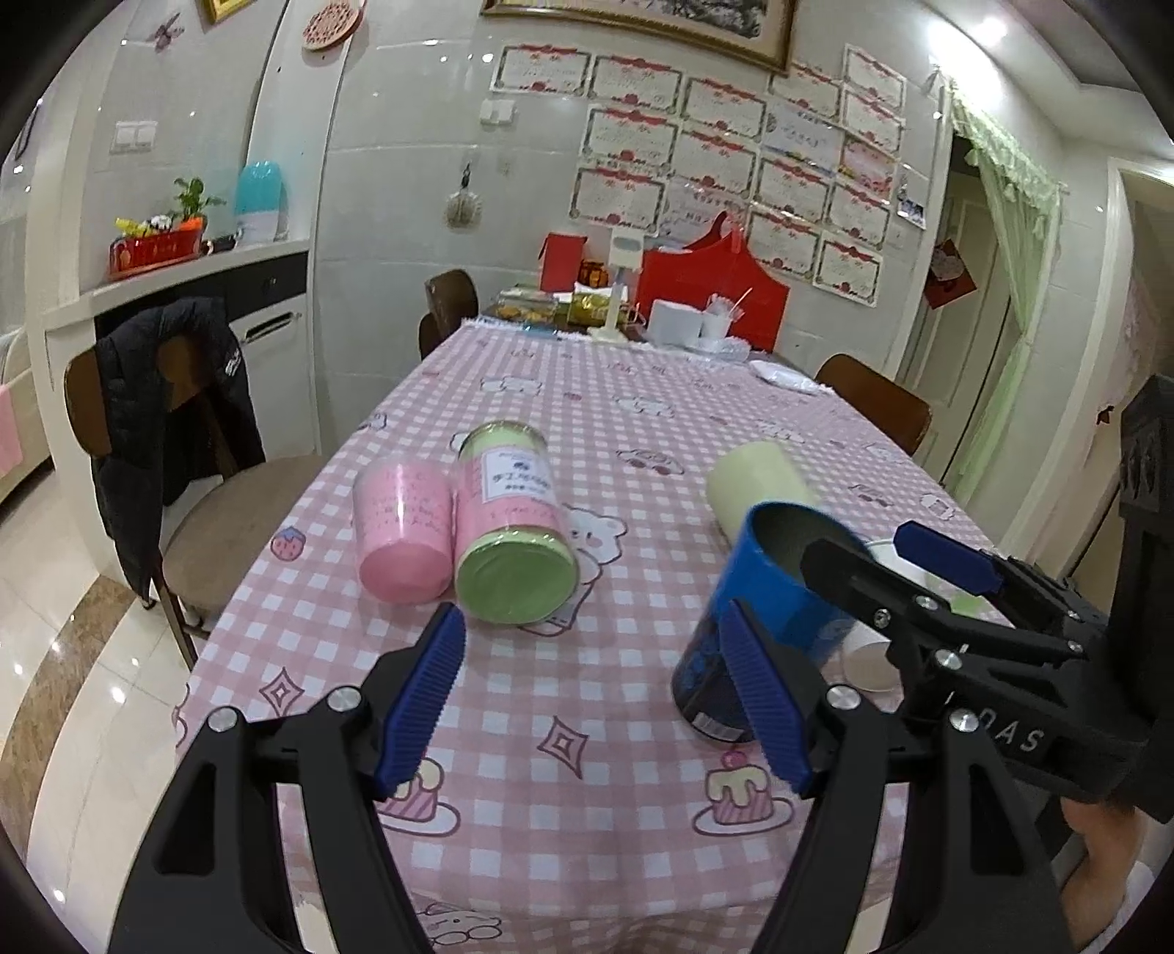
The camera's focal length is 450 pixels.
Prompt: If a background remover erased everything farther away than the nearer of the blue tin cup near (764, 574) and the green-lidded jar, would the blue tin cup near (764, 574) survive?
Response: yes

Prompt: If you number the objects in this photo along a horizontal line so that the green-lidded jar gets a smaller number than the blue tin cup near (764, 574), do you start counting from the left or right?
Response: left

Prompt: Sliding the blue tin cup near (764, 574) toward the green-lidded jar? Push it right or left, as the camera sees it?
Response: left

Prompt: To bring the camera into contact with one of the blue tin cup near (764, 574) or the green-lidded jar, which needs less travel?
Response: the blue tin cup

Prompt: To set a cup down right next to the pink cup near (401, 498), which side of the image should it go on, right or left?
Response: left

